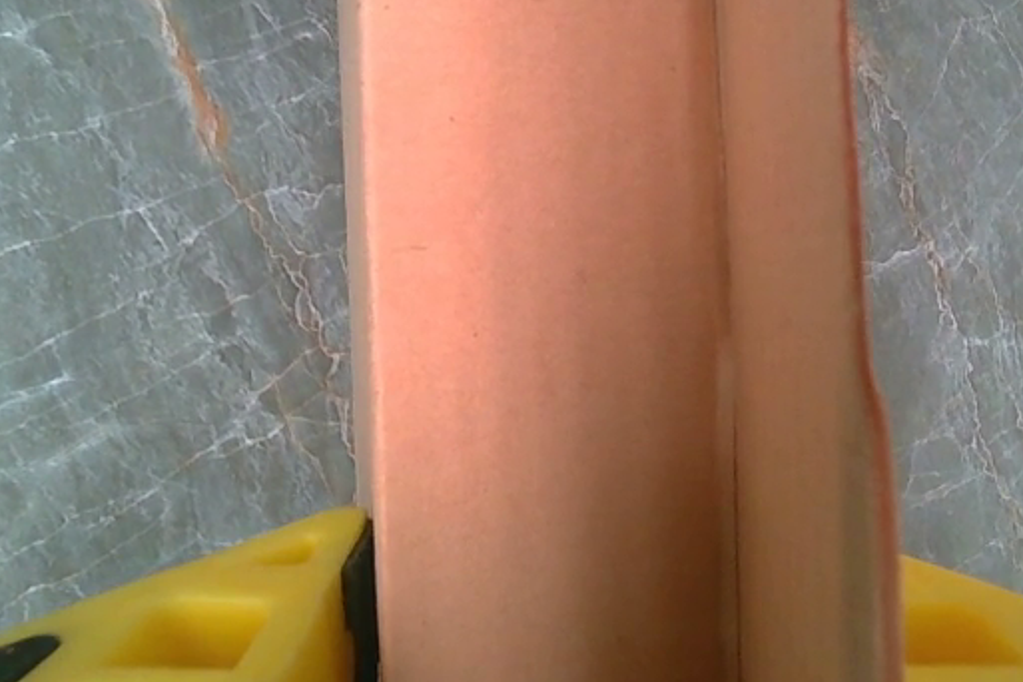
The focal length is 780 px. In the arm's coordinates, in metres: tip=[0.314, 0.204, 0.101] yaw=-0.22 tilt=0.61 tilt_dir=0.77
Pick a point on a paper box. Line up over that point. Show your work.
Paper box: at (555, 188)
Going straight down, the gripper lands at: (565, 553)
Offset right in the picture ≈ -0.008 m
Offset up in the picture ≈ 0.041 m
Picture right, in the arm's axes = (cos(yaw), sin(yaw)) = (cos(-0.22), sin(-0.22)) = (0.976, -0.218)
Picture up, in the arm's axes = (-sin(yaw), cos(yaw)) = (0.218, 0.976)
Move = offset right × picture right + offset up × picture up = -0.008 × (0.976, -0.218) + 0.041 × (0.218, 0.976) = (0.001, 0.042) m
Target = tip + move = (0.314, 0.204) + (0.001, 0.042) = (0.315, 0.246) m
Length of the move = √(0.001² + 0.042²) = 0.042 m
Lined up before moving (within 0.02 m)? 0.042 ≥ 0.02, so no
